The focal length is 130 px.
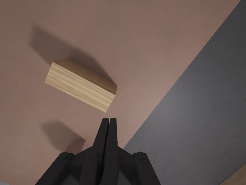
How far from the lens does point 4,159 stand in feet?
1.152

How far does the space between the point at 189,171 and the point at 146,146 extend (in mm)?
493

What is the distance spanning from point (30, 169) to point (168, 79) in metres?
0.428

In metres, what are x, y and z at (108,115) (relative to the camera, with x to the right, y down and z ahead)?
(-0.034, 0.052, 0.309)

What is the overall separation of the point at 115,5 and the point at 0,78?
0.278 meters

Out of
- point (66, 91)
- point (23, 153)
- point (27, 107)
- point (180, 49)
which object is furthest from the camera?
point (23, 153)

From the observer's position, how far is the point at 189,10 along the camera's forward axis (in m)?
0.241

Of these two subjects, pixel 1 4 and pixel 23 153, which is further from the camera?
pixel 23 153

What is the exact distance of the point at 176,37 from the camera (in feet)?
0.837

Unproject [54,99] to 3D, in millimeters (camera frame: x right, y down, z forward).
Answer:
(-151, 16, 296)

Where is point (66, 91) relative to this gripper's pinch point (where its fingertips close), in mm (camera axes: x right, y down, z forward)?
(-85, -32, 111)

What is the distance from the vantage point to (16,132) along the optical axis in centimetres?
32.4

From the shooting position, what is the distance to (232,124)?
1046mm

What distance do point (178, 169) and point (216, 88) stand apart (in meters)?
0.770

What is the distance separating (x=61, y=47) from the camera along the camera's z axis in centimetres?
26.0

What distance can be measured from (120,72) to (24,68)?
0.199 m

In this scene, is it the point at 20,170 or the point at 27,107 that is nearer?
the point at 27,107

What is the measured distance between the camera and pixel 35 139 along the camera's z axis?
1.085 ft

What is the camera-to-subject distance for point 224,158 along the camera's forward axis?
3.798 feet

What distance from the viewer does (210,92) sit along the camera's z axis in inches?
37.76

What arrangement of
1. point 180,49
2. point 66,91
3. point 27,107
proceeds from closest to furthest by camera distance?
point 66,91 → point 180,49 → point 27,107

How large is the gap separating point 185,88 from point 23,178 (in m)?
0.962

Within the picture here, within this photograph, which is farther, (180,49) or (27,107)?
(27,107)

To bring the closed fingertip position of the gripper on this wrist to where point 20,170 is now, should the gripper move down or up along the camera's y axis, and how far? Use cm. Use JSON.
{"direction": "down", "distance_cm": 18.4}

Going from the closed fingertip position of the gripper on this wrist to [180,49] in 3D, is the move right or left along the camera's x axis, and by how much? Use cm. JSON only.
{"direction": "right", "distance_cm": 12.5}

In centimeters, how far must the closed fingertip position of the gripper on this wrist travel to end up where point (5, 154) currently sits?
39.5

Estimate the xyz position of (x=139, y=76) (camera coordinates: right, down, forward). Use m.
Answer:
(0.034, -0.033, 0.280)
